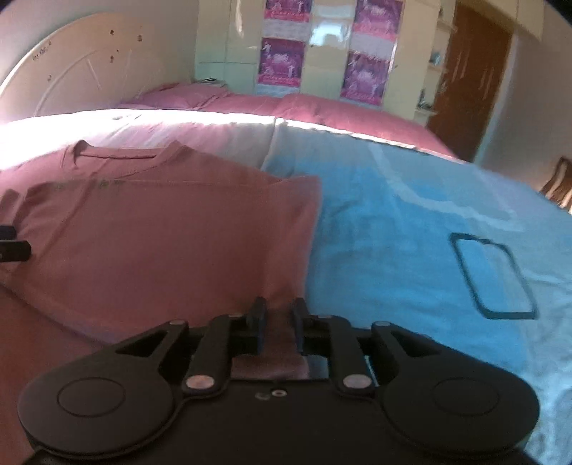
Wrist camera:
[request] What's nearer the camera in this picture, the surface at <134, 332> or the surface at <297, 71>? Reply in plain English.
[reply] The surface at <134, 332> is nearer the lens.
[request] What's nearer the camera in this picture, the surface at <245, 31> or the surface at <122, 167>? Reply in plain English.
[reply] The surface at <122, 167> is nearer the lens.
[request] What's nearer the camera in this picture, the surface at <314, 183> or the surface at <313, 366>? Reply in plain English.
[reply] The surface at <313, 366> is nearer the lens.
